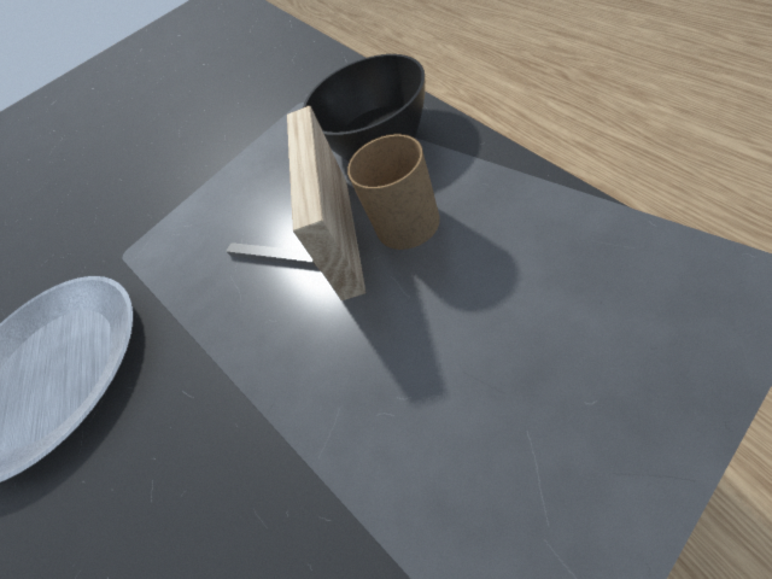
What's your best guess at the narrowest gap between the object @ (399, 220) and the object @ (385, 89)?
5 centimetres
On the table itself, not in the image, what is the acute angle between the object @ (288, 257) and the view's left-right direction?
20°
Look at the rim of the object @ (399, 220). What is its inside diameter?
6 centimetres
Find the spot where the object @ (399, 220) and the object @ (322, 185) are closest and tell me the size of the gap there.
2 centimetres
